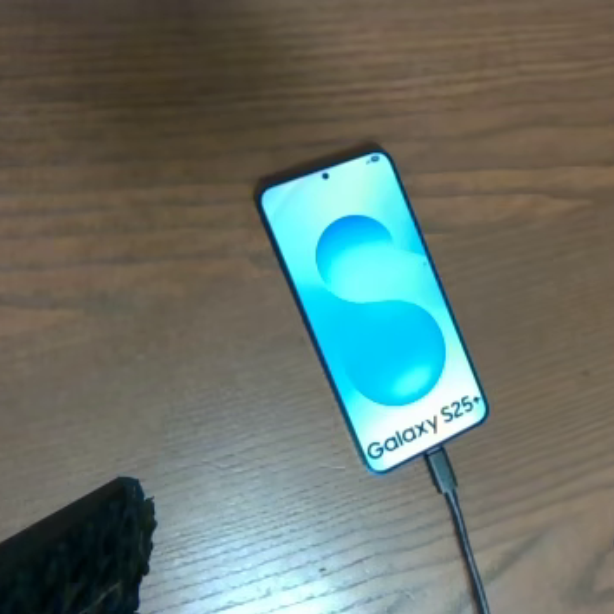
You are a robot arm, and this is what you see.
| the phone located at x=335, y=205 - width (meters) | 0.074 |
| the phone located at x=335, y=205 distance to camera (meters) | 0.287 |
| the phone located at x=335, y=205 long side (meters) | 0.160 |
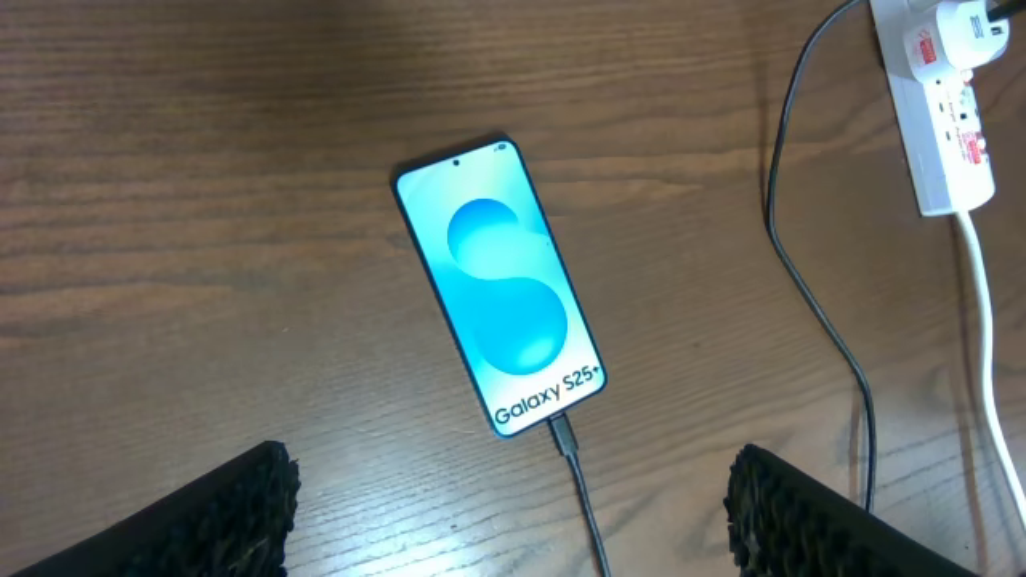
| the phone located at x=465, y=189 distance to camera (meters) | 0.287 |
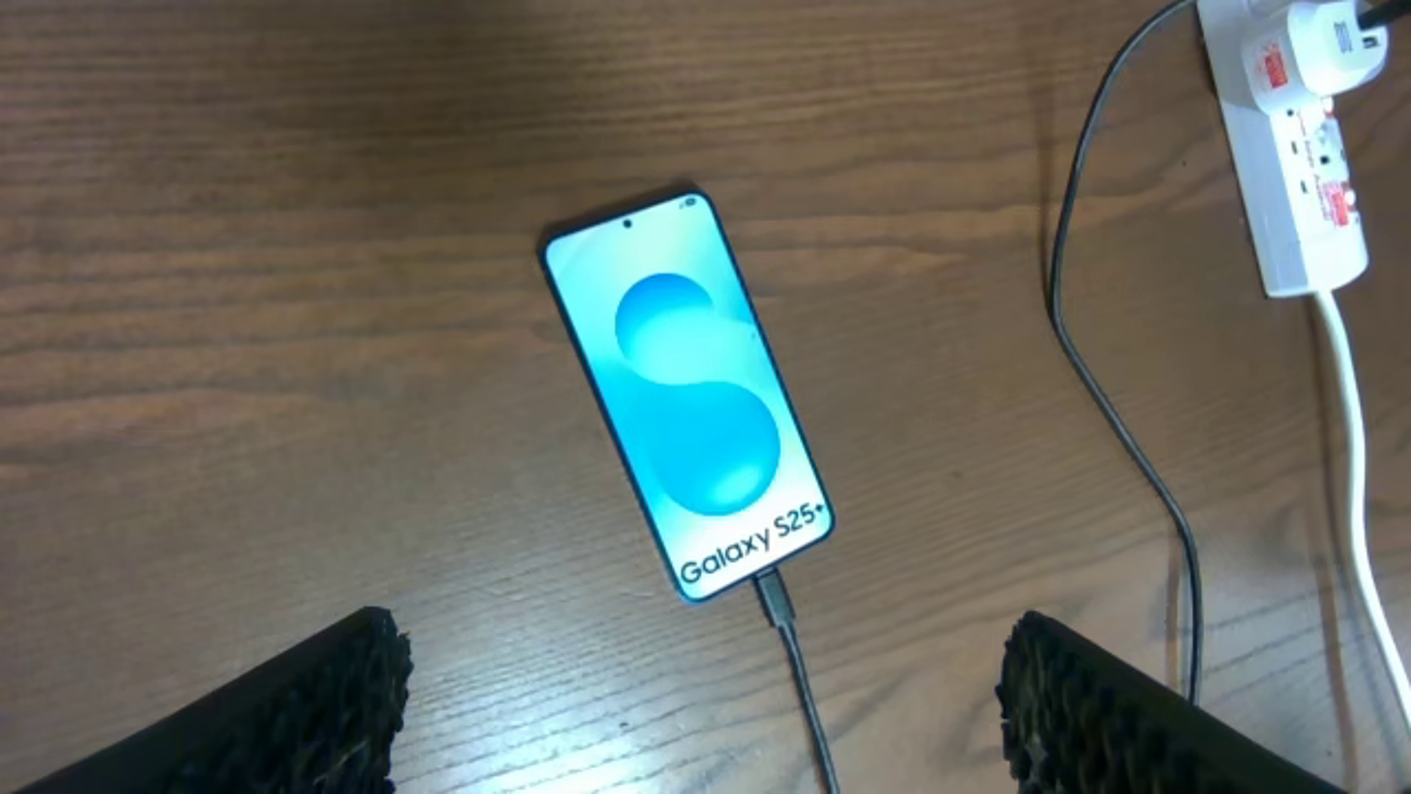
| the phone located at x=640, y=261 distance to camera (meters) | 0.287 |
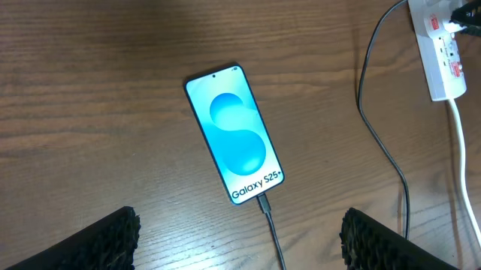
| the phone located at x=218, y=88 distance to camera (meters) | 0.287 |
